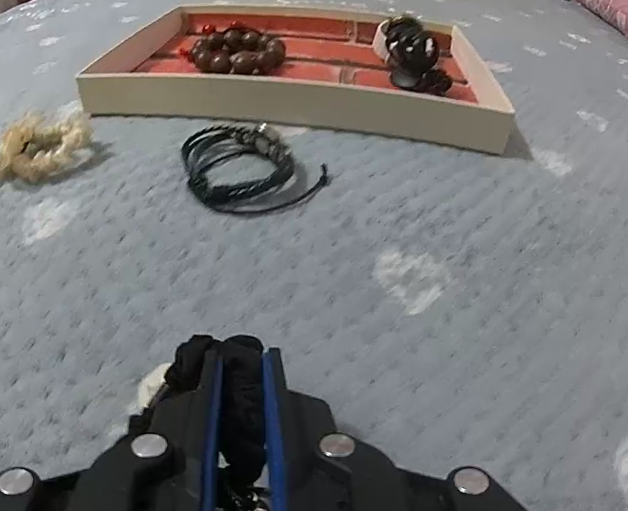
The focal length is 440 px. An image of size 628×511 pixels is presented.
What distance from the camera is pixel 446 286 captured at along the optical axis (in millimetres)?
202

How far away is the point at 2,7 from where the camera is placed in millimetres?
1388

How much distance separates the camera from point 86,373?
6.00 inches

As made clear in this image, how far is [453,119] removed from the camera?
278 millimetres

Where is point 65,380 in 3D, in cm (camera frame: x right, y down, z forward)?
(-9.6, 5.1, 14.8)

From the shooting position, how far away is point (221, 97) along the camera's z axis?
0.288 metres

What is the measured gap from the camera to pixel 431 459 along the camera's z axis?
14.0cm

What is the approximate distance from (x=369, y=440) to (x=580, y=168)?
27.0 cm

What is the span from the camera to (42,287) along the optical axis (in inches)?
7.11

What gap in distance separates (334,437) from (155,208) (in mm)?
185

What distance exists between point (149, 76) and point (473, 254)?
0.244 m

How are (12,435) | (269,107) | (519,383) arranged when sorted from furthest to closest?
(269,107) → (519,383) → (12,435)

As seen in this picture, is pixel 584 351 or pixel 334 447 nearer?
pixel 334 447

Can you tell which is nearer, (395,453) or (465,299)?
(395,453)

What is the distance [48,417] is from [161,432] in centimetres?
9.3

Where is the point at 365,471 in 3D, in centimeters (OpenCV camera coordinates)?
(1.0, 3.7, 6.9)

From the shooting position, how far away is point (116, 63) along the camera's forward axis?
341mm
